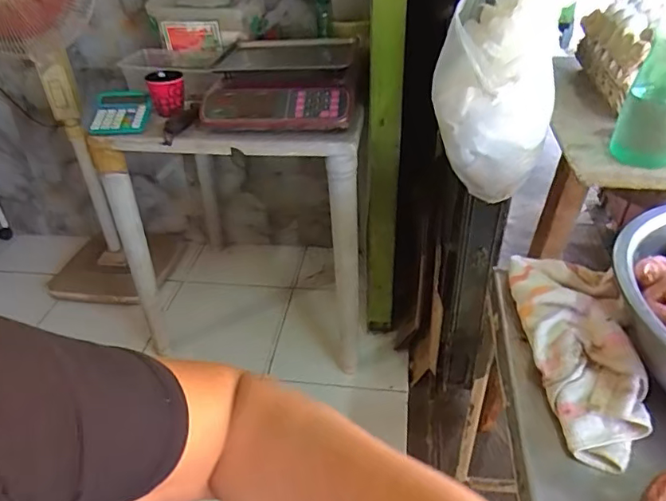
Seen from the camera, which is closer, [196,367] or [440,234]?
[196,367]

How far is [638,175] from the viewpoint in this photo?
704mm

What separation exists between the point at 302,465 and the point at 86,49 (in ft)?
5.978

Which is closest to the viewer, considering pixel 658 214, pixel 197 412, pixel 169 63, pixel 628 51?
pixel 197 412

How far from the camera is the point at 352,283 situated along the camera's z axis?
1.254 meters

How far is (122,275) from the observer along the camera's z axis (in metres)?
1.706

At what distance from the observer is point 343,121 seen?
40.48 inches

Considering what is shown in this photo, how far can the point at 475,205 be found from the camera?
108.5cm

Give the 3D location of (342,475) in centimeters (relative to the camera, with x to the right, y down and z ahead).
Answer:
(0.6, 13.2, 30.6)

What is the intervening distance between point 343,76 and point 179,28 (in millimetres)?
509

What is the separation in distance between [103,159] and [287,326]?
0.773 m

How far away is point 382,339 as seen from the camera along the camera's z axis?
1516 mm

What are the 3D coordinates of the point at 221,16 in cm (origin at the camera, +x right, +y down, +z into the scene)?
(-28.4, -59.3, 131.5)

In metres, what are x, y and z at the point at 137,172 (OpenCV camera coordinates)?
(-0.655, -0.260, 1.737)

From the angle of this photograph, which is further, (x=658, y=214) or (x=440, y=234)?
(x=440, y=234)

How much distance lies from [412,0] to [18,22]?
36.71 inches

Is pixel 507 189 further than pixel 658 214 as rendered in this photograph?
Yes

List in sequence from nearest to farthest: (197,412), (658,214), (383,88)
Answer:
(197,412) < (658,214) < (383,88)

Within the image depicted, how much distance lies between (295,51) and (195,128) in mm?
342

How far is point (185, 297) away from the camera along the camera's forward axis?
168.9 cm

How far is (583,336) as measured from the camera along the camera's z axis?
601 millimetres

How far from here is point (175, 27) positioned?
130.1cm

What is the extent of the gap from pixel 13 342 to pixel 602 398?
21.26 inches
